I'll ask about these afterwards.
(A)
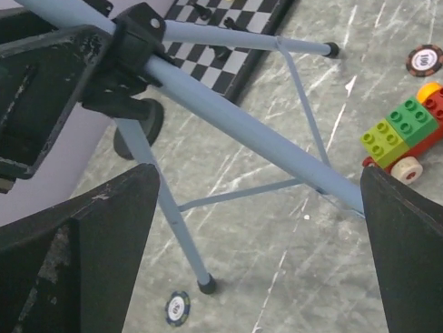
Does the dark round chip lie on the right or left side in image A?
Right.
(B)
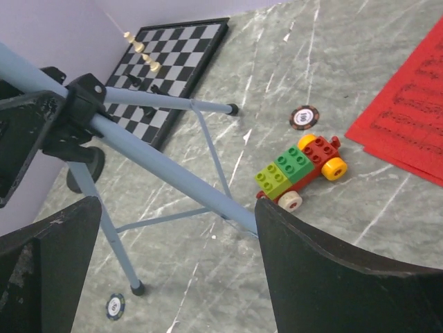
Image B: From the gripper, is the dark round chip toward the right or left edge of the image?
Right.
